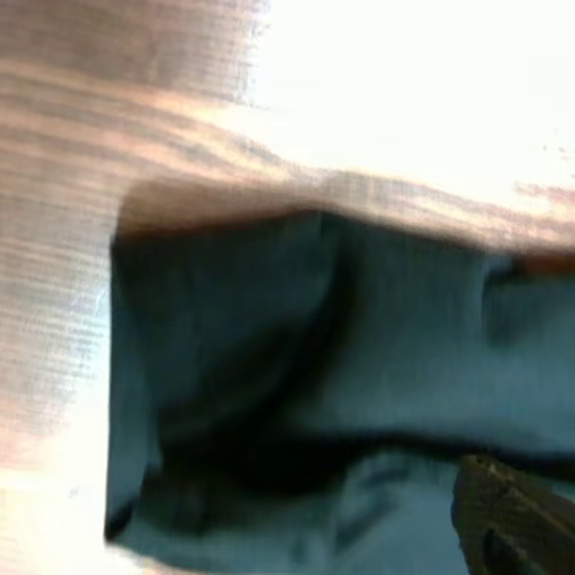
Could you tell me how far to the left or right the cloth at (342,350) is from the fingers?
right 4.2 centimetres
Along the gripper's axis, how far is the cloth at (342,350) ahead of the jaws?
roughly 7.9 centimetres
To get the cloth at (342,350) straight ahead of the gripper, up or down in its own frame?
down
